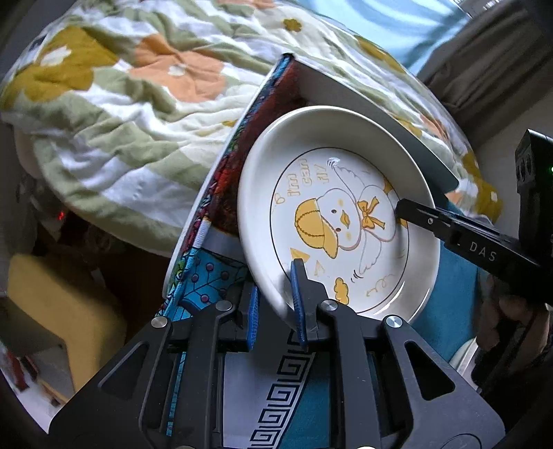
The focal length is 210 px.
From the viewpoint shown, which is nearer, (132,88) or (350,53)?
(132,88)

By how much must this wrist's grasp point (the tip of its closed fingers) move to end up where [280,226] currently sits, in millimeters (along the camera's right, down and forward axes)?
(3, -26, 1)

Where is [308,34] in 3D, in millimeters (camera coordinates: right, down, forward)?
(106, -582, 511)

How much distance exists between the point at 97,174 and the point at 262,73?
0.417 meters

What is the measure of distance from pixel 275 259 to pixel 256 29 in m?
0.672

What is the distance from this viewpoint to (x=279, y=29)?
48.8 centimetres

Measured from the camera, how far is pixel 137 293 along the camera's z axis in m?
0.634

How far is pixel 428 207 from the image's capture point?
0.474 feet

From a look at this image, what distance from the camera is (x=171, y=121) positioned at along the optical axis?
0.319 m

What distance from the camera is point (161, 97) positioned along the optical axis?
12.07 inches

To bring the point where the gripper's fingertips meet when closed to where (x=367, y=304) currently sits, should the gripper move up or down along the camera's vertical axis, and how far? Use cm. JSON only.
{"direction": "down", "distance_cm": 3.1}

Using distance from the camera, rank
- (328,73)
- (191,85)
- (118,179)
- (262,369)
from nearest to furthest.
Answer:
(262,369) → (118,179) → (191,85) → (328,73)

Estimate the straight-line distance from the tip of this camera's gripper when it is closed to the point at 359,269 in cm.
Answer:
6.2

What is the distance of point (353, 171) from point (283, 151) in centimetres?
6.4

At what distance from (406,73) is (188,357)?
105.8 cm

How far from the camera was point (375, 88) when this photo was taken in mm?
560

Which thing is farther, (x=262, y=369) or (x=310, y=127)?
(x=310, y=127)

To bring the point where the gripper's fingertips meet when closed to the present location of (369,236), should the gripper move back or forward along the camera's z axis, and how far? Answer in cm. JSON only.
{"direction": "forward", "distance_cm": 2.3}

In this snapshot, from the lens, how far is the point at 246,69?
16.77 inches

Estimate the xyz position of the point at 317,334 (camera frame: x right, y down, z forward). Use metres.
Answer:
(0.015, 0.044, 0.067)

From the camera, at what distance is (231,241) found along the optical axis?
12.8cm

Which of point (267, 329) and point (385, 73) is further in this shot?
point (385, 73)

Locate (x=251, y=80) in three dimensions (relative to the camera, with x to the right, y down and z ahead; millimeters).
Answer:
(-57, -297, 415)

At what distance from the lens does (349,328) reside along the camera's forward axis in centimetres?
6.4

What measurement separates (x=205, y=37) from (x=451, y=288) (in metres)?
0.733

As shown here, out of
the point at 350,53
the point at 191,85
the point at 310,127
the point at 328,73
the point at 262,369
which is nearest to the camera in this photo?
the point at 262,369
